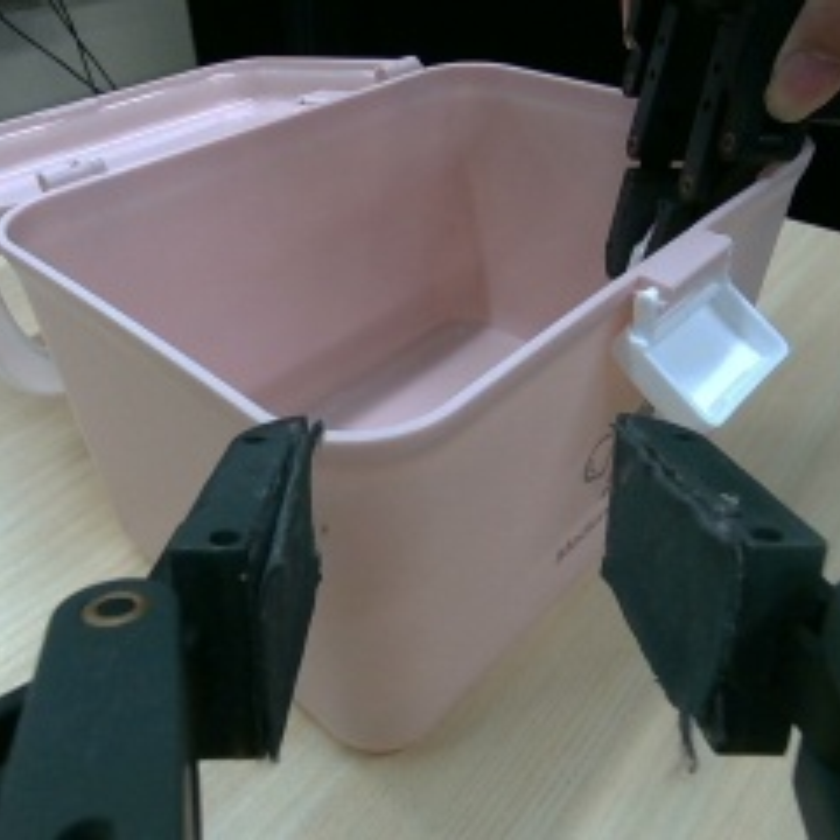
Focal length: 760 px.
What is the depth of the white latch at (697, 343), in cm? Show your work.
Physical size ≈ 4.3 cm
Edge pixels: (651, 257), (734, 412)
Size in the image = √((734 − 651)² + (412 − 257)²) = 176 px
Depth = focal length × physical size / size in the image = 760 × 4.3 / 176 = 18.6 cm
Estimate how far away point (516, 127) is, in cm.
32.6
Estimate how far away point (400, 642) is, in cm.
18.2
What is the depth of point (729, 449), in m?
0.321
